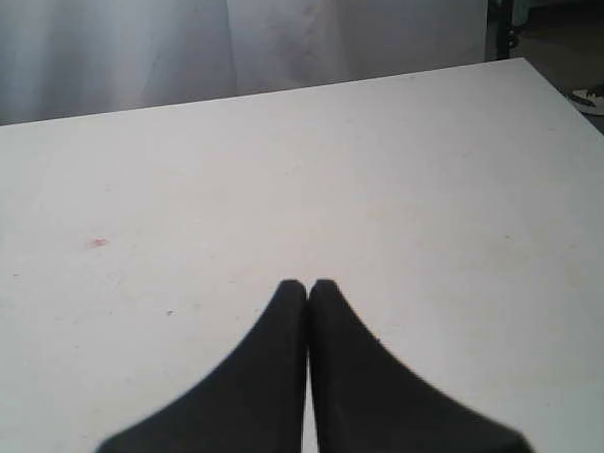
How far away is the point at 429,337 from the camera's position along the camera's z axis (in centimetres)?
32.7

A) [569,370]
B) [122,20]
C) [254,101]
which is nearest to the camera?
[569,370]

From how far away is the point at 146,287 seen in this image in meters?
0.397

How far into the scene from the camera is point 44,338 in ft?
1.207

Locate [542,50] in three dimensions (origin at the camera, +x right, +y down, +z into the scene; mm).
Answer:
(1041, -761, 2184)

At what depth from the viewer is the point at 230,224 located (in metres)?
0.449

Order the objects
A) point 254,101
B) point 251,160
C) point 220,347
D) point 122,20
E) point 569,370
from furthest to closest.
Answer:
1. point 122,20
2. point 254,101
3. point 251,160
4. point 220,347
5. point 569,370

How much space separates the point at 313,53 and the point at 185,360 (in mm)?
556

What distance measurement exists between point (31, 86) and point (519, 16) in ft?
7.784

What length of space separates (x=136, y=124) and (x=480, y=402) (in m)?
0.518

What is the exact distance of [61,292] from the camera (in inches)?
15.93

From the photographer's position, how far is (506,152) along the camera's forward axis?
1.579 feet

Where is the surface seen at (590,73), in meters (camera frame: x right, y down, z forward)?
(1.116, -0.594, 1.962)

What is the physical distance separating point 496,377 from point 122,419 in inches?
8.70

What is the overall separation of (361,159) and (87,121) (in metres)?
0.383

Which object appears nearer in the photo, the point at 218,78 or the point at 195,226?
the point at 195,226

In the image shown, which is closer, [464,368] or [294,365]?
[294,365]

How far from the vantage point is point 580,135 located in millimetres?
489

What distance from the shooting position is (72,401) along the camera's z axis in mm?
323

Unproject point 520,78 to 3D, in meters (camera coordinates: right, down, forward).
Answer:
(0.261, -0.177, 0.604)

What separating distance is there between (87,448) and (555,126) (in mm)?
486

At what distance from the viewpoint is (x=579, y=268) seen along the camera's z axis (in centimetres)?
35.7

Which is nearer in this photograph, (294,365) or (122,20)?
(294,365)
